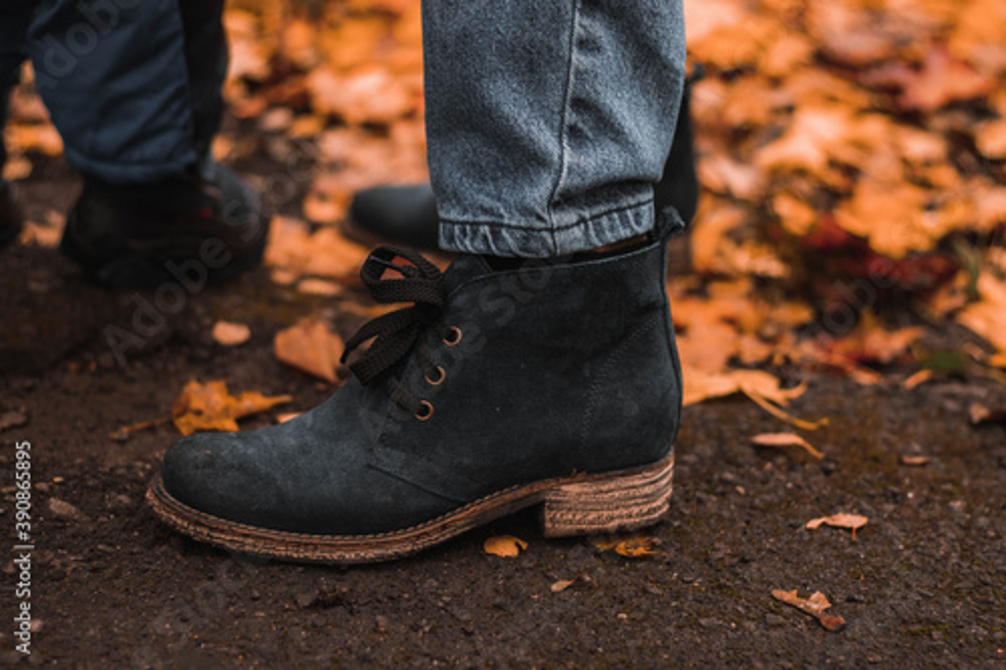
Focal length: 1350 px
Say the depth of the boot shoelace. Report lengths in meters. 0.756
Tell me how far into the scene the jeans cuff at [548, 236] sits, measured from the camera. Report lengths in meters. 0.705
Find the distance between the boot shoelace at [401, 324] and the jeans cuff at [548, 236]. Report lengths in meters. 0.106
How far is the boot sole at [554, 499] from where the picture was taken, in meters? 0.775
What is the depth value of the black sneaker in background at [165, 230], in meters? 1.005
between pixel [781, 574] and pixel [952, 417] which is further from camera pixel [952, 417]
